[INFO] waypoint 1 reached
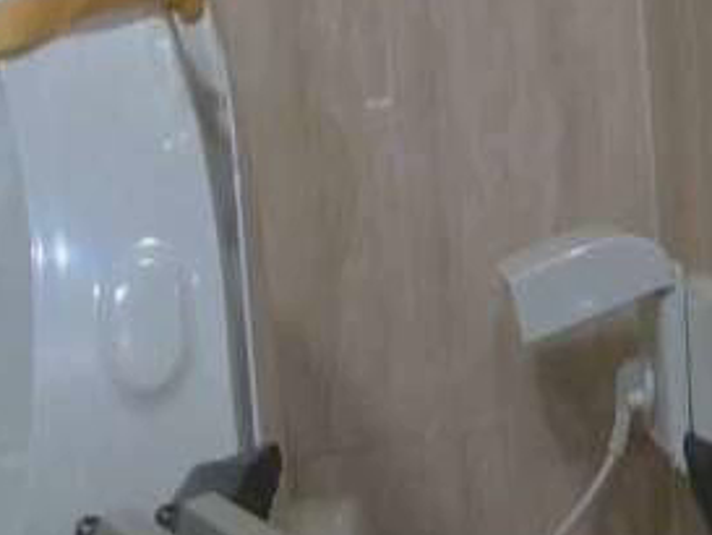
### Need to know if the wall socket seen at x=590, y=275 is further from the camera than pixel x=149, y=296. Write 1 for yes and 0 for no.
1

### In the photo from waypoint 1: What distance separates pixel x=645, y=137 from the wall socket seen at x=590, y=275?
190 millimetres or so.

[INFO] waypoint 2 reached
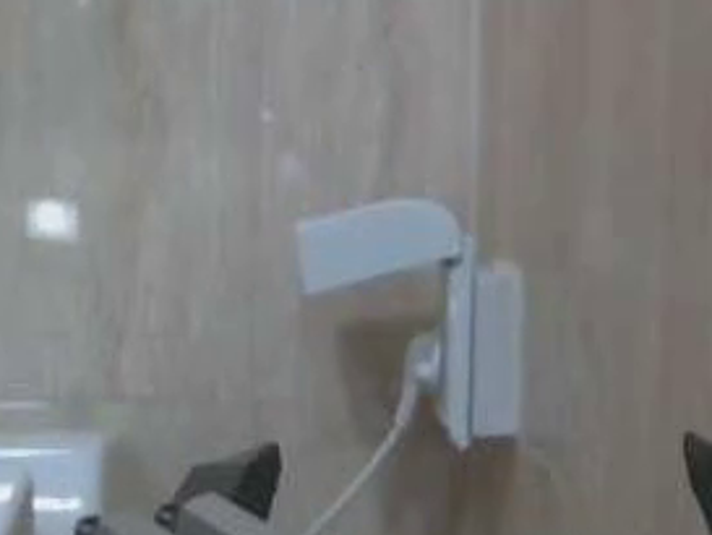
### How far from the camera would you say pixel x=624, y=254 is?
375 millimetres, roughly.

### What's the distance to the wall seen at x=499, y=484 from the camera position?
Roughly 603 millimetres.

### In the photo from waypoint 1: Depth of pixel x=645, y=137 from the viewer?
It's 692 millimetres away.

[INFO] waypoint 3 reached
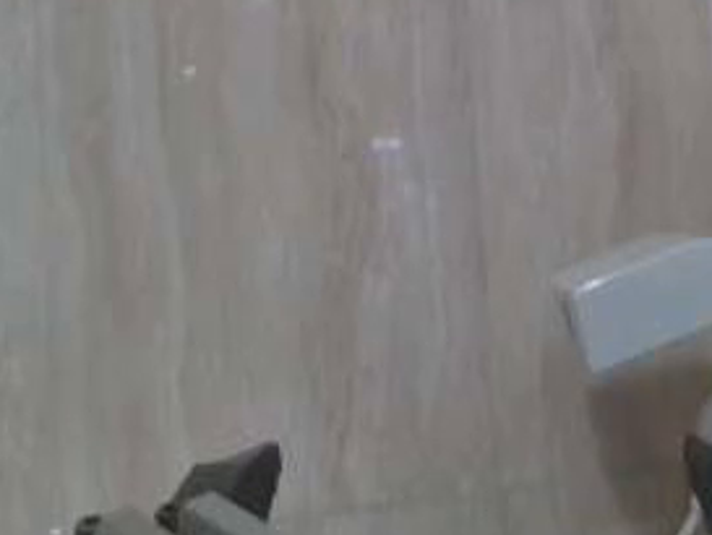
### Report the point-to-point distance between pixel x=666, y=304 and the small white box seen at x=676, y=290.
I get 8 millimetres.

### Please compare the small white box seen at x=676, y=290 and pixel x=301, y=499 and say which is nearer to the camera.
Looks like the small white box seen at x=676, y=290.

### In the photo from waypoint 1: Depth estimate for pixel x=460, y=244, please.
Its depth is about 699 millimetres.

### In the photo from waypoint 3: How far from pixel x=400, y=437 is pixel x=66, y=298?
Roughly 238 millimetres.

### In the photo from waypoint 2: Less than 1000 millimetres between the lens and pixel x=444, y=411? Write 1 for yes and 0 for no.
1

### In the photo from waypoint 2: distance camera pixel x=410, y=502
Its depth is about 695 millimetres.

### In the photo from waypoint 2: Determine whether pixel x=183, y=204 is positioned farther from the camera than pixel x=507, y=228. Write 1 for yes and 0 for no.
1

